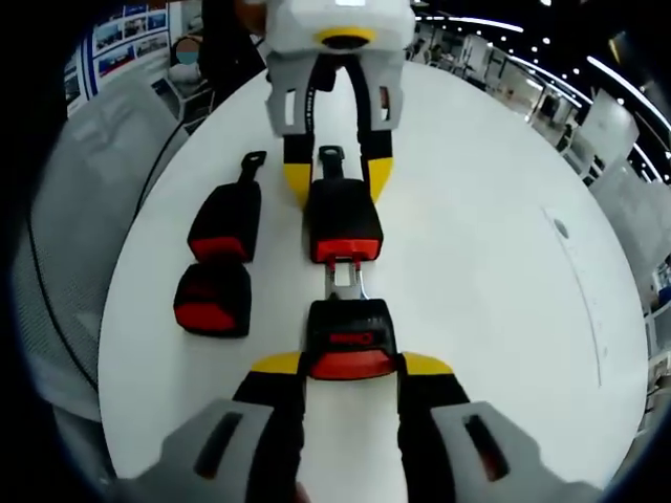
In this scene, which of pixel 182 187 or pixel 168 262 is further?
pixel 182 187

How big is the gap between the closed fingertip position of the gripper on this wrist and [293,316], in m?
0.046

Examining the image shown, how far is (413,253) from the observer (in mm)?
175

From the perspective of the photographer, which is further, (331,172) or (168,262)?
(331,172)

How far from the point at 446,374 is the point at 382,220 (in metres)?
0.140

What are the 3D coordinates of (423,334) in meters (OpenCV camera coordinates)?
(0.055, 0.054, 0.140)

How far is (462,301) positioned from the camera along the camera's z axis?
0.155 m

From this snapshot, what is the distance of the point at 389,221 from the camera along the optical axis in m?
0.190

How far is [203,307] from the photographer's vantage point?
109mm

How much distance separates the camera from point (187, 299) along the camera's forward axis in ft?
0.356

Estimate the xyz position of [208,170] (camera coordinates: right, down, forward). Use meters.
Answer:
(-0.164, -0.105, 0.219)

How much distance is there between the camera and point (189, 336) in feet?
0.406

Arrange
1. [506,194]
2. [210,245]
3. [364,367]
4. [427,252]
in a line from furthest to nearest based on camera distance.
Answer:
[506,194] → [427,252] → [210,245] → [364,367]

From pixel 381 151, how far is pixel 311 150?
5.1 cm

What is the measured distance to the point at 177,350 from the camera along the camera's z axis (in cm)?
11.7

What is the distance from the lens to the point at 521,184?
0.268 metres

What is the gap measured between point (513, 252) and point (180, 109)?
2.058m

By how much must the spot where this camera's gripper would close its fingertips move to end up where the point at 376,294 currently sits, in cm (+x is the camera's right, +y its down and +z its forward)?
(2.0, -3.5, 2.8)

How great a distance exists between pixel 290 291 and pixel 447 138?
13.52 inches

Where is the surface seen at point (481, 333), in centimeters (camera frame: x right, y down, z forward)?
(10.8, 6.0, 14.1)

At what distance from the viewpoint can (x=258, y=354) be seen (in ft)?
0.410

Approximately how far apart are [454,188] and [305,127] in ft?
0.605

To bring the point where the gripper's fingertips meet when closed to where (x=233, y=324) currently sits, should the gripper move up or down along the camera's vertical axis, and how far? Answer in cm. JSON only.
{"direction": "up", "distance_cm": 2.2}

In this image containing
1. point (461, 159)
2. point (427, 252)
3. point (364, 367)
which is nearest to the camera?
point (364, 367)

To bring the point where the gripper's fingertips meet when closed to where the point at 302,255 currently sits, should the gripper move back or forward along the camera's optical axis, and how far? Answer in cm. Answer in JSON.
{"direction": "forward", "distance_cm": 4.1}

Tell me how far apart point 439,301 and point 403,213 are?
0.287 ft

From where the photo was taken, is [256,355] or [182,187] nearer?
[256,355]
